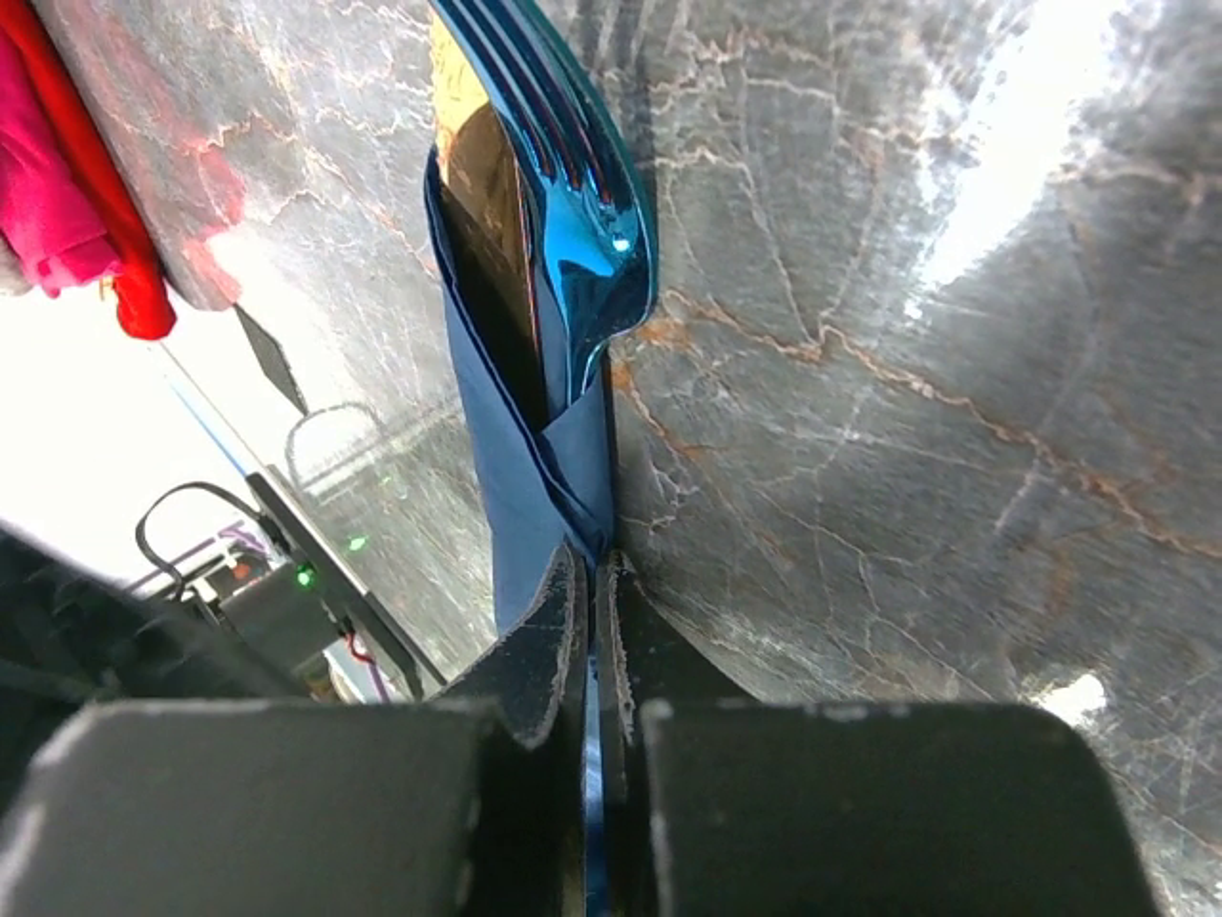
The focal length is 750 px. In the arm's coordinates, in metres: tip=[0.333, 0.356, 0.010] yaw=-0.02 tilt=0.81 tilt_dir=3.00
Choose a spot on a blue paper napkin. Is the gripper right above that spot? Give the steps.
Blue paper napkin: pixel (501, 488)
Where the gripper would land: (612, 553)
Gap right in the image ≈ -0.022 m
Gap up in the image ≈ 0.011 m
Image right, in the arm's axes = (cos(yaw), sin(yaw)) = (cos(-0.02), sin(-0.02)) = (1.000, -0.020)
Image up, in the arm's axes = (-sin(yaw), cos(yaw)) = (0.020, 1.000)
Move = gap right · image right + gap up · image up = -0.022 · (1.000, -0.020) + 0.011 · (0.020, 1.000) = (-0.022, 0.011) m
Goal = tip + move = (0.333, 0.356) + (-0.022, 0.011) = (0.311, 0.367) m
Length of the move = √((-0.022)² + 0.011²) = 0.025 m
Lined up (within 0.02 m)? 0.025 ≥ 0.02, so no
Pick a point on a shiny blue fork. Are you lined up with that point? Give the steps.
Shiny blue fork: pixel (573, 211)
Where the gripper would land: (612, 553)
Gap right in the image ≈ 0.000 m
Gap up in the image ≈ 0.076 m
Image right, in the arm's axes = (cos(yaw), sin(yaw)) = (cos(-0.02), sin(-0.02)) = (1.000, -0.020)
Image up, in the arm's axes = (-sin(yaw), cos(yaw)) = (0.020, 1.000)
Move = gap right · image right + gap up · image up = 0.000 · (1.000, -0.020) + 0.076 · (0.020, 1.000) = (0.002, 0.076) m
Goal = tip + move = (0.333, 0.356) + (0.002, 0.076) = (0.335, 0.432) m
Length of the move = √(0.002² + 0.076²) = 0.076 m
Lined up (within 0.02 m)? 0.076 ≥ 0.02, so no
